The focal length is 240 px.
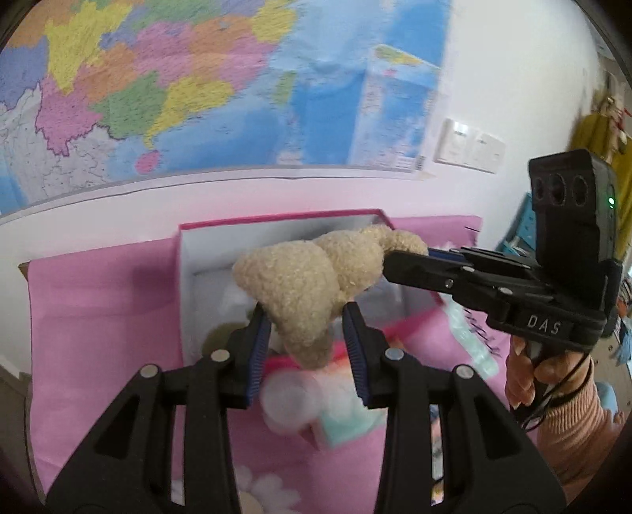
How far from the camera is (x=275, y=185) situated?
328mm

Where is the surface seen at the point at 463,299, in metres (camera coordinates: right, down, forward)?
(0.083, 0.027, 0.107)

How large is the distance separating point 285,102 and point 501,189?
25.14 inches

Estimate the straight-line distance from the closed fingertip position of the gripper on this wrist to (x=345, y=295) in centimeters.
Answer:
2.5

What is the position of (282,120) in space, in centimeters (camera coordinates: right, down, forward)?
(-2.9, -15.5, 26.6)

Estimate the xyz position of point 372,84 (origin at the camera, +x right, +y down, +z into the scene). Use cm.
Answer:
(8.8, -21.7, 26.0)

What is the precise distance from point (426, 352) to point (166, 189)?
419 millimetres

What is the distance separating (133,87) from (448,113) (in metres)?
0.459

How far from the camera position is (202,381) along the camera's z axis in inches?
2.42

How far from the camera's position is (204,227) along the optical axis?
274 millimetres

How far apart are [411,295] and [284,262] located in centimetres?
24.6

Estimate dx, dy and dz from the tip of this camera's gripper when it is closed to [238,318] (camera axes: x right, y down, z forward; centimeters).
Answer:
(-8.7, 5.5, 16.6)

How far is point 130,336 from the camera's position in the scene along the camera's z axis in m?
0.248

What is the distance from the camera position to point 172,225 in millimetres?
313

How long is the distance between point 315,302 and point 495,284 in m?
0.096

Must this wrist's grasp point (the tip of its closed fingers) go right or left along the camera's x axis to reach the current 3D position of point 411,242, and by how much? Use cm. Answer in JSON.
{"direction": "right", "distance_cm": 6.8}

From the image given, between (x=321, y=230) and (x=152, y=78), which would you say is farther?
(x=321, y=230)

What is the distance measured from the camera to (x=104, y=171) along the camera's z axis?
0.219 m

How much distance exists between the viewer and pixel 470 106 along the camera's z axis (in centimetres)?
31.3

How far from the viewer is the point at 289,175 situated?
0.324 metres

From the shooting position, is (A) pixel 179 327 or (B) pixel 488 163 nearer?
(A) pixel 179 327

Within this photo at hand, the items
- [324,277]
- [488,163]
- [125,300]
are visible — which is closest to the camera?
[324,277]

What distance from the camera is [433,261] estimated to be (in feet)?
0.404

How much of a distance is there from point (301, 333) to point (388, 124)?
32.3 centimetres

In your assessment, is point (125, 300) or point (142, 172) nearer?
point (142, 172)

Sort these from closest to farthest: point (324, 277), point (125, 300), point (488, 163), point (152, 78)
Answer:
point (324, 277), point (152, 78), point (125, 300), point (488, 163)

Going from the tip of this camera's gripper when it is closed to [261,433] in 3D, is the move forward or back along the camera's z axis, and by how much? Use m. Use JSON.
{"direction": "forward", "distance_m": 0.067}
